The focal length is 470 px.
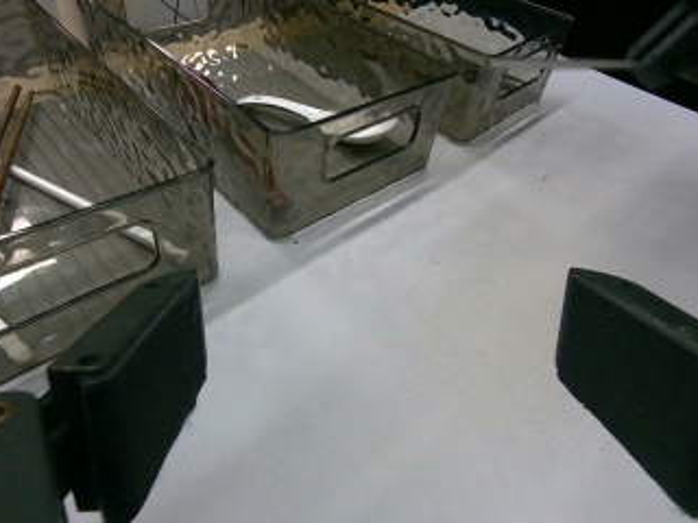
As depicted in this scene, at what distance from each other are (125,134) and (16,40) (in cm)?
14.6

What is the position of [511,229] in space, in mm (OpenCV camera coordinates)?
(112, -22, 328)

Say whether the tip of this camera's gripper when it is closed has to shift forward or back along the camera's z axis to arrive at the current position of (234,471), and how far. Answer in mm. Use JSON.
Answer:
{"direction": "forward", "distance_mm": 82}

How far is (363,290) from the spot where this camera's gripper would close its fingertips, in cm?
16.0

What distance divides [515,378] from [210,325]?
16.0 centimetres

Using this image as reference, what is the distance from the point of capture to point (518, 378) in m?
0.245

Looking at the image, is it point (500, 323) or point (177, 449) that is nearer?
point (177, 449)

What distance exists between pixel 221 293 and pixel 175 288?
0.177 meters

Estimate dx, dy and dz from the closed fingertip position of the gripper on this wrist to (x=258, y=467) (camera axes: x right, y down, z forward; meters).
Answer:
(-0.047, 0.080, 0.085)

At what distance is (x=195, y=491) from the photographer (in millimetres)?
187

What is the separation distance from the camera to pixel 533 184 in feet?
1.219

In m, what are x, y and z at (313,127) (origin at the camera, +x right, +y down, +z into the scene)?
(-0.019, -0.070, 0.246)

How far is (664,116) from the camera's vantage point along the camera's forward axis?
489 mm

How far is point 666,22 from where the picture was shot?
0.279m

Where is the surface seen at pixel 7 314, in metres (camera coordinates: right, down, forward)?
(-0.167, 0.026, 0.227)

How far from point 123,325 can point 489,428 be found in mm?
194

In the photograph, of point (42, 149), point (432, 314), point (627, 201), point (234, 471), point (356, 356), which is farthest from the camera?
point (627, 201)

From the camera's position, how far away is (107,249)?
265 millimetres

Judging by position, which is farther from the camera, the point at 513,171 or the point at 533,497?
the point at 513,171

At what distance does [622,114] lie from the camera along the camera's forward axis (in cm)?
48.0

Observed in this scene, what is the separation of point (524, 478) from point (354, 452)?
0.250ft

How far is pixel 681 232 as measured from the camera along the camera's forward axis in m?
0.353

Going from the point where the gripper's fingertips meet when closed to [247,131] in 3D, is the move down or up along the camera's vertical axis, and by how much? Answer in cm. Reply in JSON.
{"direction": "up", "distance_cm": 7.6}

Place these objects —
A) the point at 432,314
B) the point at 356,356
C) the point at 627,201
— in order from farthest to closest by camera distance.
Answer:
the point at 627,201, the point at 432,314, the point at 356,356

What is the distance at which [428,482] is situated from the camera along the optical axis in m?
0.202

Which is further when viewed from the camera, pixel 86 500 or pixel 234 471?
pixel 234 471

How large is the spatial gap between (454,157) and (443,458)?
9.73 inches
